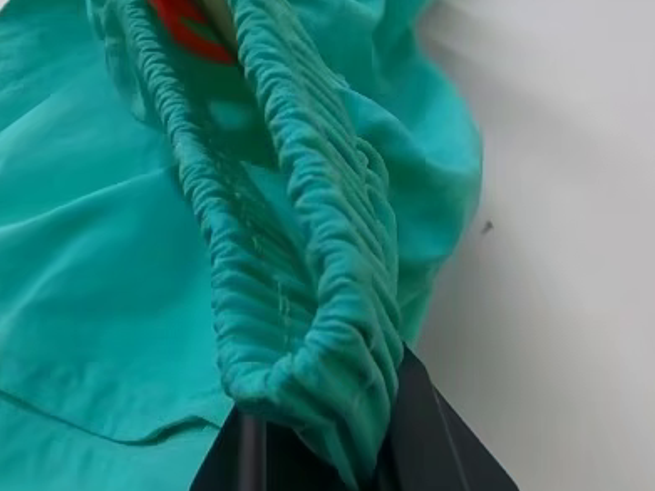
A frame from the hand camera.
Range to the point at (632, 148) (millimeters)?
about 225 millimeters

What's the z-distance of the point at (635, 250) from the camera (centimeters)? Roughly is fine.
about 20 centimeters

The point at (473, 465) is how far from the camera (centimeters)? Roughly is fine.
about 7 centimeters

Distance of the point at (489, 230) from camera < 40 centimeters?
yes

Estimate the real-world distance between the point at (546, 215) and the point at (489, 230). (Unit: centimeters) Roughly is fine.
about 2 centimeters

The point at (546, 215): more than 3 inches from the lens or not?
yes

